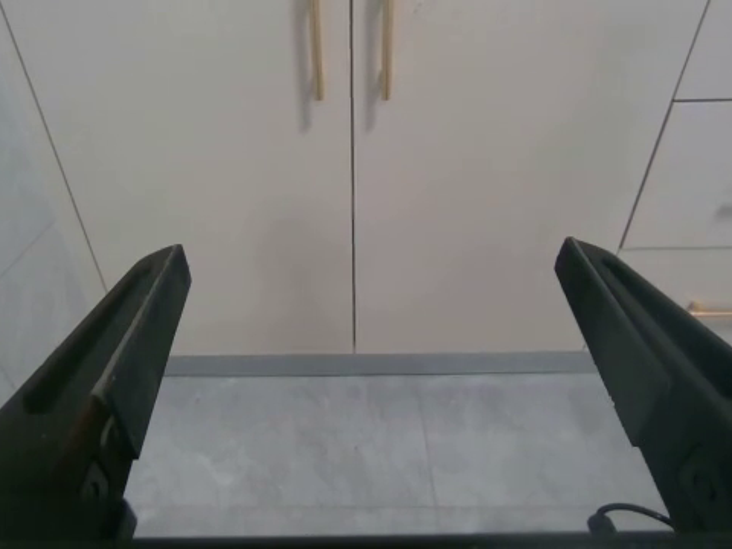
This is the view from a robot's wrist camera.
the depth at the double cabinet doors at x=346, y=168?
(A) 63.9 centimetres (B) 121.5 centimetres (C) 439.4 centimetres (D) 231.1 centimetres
(A) 63.9 centimetres
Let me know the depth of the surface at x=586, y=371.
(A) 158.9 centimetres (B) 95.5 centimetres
(B) 95.5 centimetres
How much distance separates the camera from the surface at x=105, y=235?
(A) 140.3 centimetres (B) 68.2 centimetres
(B) 68.2 centimetres
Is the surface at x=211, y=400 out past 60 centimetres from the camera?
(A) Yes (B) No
(A) Yes
